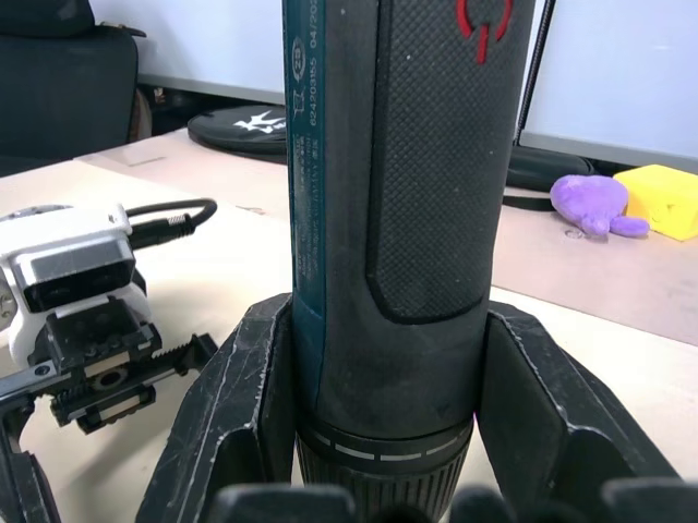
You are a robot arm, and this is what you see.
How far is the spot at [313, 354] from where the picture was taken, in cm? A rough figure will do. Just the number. 7
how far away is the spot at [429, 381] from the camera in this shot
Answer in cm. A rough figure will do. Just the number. 7
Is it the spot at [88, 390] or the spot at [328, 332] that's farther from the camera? spot at [88, 390]
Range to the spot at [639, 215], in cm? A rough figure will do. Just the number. 48
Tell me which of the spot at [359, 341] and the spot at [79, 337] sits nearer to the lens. spot at [359, 341]
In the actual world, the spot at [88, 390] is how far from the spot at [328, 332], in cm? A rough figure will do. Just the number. 18
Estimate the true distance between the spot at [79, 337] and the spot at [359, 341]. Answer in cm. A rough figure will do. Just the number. 16
